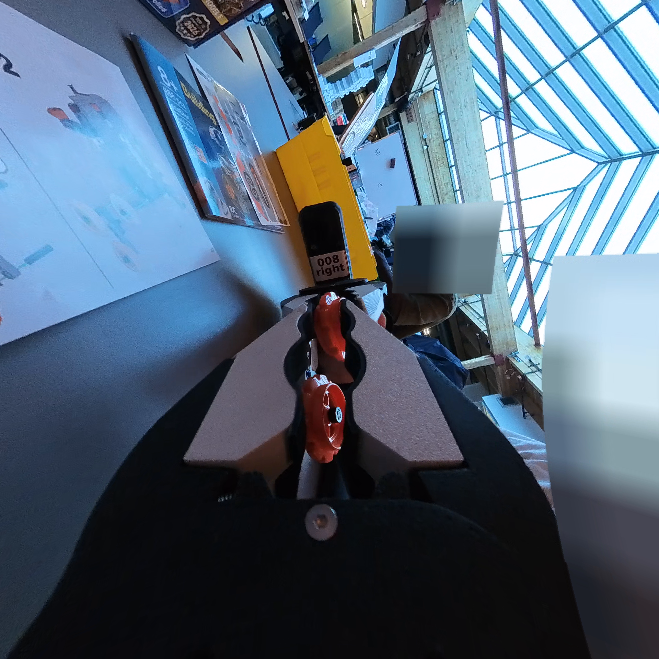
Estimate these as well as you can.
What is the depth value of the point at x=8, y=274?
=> 3 inches.
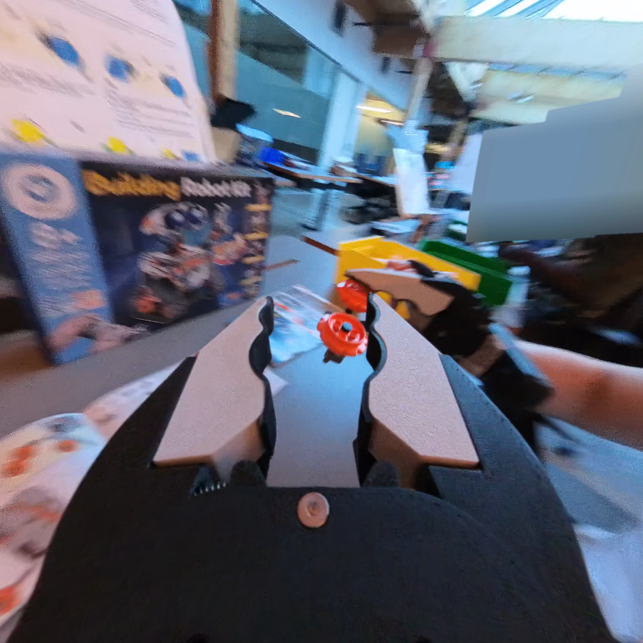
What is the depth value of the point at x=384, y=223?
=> 58 inches.
